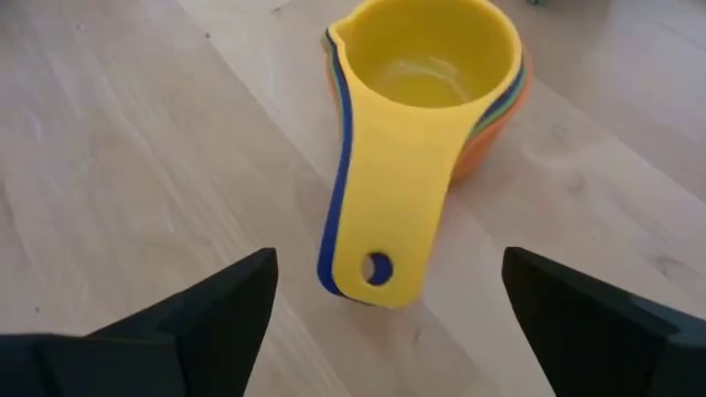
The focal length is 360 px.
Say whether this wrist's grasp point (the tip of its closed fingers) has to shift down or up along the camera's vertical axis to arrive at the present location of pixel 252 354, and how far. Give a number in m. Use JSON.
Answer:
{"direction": "down", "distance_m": 0.019}

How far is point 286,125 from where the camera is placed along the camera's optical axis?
7.81 inches

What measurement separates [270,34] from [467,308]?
202mm

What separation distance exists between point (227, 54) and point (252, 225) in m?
0.121

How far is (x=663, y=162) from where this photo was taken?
179 millimetres

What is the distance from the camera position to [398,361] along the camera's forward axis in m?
0.143

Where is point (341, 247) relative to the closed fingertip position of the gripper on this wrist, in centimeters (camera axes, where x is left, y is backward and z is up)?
(1.5, 0.0, 0.4)

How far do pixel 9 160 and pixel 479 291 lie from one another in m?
0.256

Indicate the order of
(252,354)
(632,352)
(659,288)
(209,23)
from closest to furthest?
(632,352) → (252,354) → (659,288) → (209,23)

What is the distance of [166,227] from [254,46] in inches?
5.00

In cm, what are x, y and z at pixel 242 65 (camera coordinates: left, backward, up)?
(7.0, -22.0, 8.3)

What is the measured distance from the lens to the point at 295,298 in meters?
0.156

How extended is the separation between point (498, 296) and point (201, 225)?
14.1 centimetres

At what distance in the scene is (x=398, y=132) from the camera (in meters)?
0.113

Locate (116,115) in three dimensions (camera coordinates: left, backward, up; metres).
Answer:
(0.139, -0.206, 0.050)

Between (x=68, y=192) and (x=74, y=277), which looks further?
(x=68, y=192)

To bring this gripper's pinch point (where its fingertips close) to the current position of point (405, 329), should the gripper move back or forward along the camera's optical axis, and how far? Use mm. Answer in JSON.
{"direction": "forward", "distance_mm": 40}

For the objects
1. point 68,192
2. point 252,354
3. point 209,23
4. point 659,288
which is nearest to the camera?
point 252,354

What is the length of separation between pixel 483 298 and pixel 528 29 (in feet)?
0.577

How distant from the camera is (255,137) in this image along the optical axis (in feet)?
0.640

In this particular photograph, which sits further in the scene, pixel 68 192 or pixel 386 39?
pixel 68 192

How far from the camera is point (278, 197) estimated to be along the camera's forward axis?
0.584 ft

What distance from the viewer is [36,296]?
6.34 inches

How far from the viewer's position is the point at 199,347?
6.4cm

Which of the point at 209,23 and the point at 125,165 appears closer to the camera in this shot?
the point at 125,165

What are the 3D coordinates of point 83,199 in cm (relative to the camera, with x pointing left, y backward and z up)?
(14.0, -18.2, 0.1)

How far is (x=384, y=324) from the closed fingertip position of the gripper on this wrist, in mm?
53
